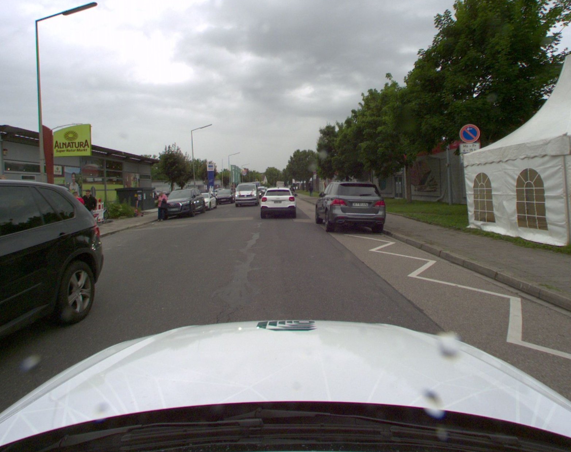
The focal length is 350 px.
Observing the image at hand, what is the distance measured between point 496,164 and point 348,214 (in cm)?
437

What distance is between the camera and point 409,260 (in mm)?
7628

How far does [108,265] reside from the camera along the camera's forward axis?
16.4 feet

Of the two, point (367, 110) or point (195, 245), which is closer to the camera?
point (195, 245)

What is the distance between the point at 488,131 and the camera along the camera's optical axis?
49.2ft

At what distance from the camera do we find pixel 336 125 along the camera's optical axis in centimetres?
3479

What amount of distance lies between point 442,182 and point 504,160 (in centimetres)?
1496

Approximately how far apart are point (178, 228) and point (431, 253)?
9.69m

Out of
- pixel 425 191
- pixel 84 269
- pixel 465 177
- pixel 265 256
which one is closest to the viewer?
pixel 84 269

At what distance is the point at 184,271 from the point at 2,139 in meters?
18.0

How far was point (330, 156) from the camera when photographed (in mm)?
40552

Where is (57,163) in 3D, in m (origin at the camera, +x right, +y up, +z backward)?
(-15.08, 4.09, -22.81)

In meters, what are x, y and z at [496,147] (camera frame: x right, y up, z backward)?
(5.75, 2.11, -9.56)

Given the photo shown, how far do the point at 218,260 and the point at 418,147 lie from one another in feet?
38.0

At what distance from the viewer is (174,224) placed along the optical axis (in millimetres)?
17076

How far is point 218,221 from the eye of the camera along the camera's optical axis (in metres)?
16.5

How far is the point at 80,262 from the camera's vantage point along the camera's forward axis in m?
4.35

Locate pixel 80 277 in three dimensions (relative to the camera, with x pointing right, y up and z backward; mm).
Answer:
(-2491, -609, -4350)

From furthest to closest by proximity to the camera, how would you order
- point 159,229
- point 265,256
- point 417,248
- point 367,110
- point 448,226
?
point 367,110, point 159,229, point 448,226, point 417,248, point 265,256

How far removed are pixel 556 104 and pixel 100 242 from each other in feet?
35.8

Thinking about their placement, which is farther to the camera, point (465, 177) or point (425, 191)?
point (425, 191)

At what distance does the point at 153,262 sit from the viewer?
7.65 metres

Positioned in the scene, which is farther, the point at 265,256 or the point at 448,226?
the point at 448,226
